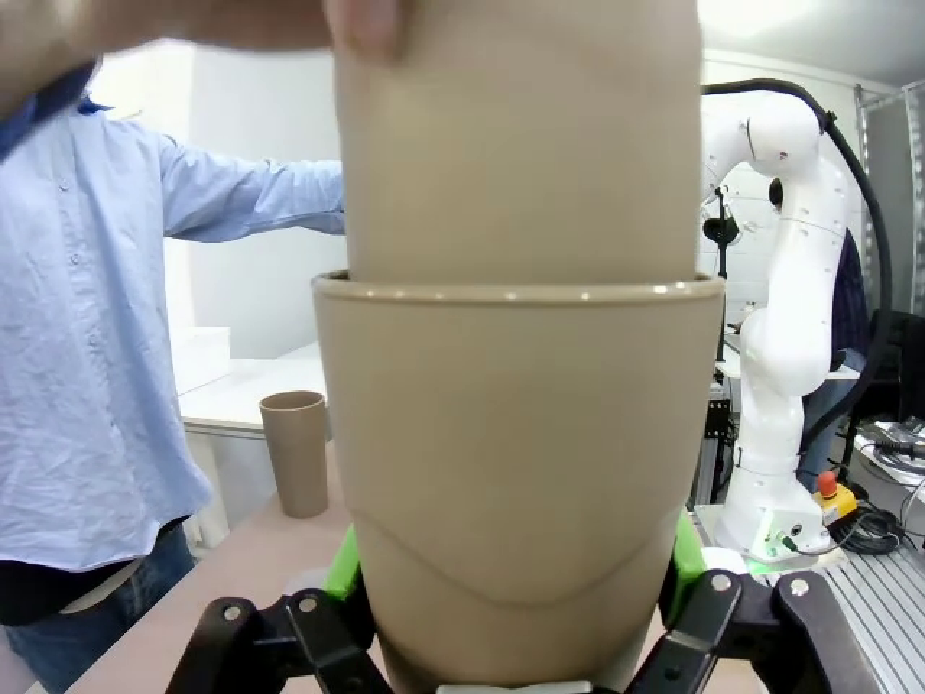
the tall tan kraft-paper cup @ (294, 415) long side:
17.2 centimeters
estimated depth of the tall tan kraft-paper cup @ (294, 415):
62.8 centimeters
